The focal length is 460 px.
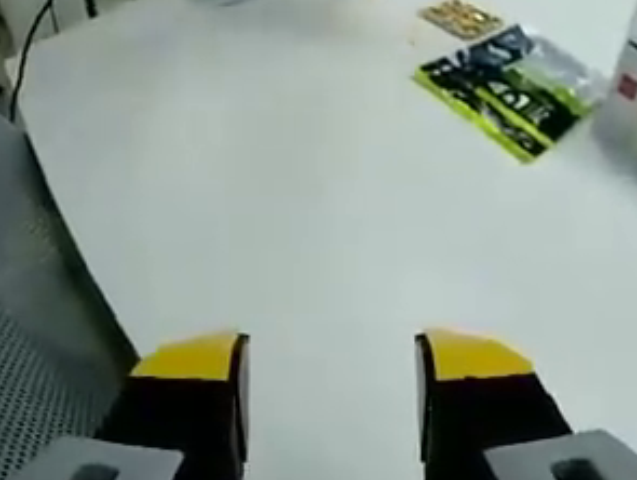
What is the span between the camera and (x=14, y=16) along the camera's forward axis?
1295mm

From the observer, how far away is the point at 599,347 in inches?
8.11

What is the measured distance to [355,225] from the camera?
10.07 inches

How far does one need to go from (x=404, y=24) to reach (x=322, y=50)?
8.9cm

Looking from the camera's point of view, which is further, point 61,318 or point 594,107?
point 594,107

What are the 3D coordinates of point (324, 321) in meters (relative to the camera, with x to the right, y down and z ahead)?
(0.003, 0.040, 0.224)

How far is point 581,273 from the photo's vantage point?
9.13 inches

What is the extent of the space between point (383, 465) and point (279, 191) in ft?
0.538

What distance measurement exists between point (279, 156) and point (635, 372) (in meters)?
0.249

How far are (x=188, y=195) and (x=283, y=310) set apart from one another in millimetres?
95

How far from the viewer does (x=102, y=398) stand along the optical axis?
0.201m

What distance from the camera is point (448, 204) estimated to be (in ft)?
0.864

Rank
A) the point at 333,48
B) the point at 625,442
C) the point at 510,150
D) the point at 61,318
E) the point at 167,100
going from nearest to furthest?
the point at 625,442 < the point at 61,318 < the point at 510,150 < the point at 167,100 < the point at 333,48

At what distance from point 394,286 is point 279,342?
6.5 centimetres

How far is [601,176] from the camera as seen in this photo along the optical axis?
27.2cm

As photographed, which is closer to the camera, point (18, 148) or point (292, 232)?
point (292, 232)

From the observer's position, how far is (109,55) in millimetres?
357

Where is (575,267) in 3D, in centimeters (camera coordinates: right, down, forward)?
(14.6, 2.2, 23.4)

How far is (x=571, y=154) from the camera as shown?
28.4 centimetres

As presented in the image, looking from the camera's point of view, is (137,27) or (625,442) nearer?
(625,442)

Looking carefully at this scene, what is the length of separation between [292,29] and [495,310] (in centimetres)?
29.5

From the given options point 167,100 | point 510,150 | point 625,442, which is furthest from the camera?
point 167,100

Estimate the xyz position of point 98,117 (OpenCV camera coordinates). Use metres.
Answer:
(-0.168, -0.085, 0.309)
